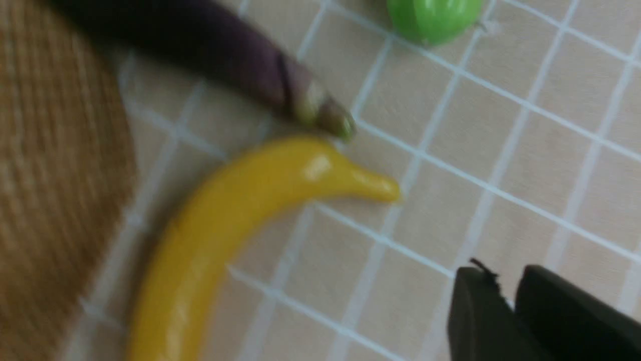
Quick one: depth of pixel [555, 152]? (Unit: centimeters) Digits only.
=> 23.8
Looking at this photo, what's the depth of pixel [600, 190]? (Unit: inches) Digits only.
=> 9.2
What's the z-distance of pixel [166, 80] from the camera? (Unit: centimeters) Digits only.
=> 24.2
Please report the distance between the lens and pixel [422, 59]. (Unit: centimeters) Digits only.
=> 24.7
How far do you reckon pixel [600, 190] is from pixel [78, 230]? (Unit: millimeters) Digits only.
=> 254
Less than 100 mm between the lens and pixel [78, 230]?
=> nope
